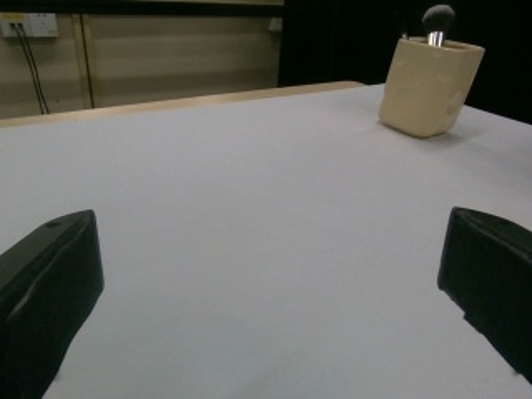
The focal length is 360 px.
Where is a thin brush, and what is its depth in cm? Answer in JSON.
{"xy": [438, 17], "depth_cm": 45.9}
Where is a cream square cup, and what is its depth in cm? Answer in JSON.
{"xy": [431, 70], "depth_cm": 41.9}
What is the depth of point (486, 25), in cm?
93.8
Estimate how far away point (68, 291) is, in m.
0.076
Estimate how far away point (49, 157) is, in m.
0.348
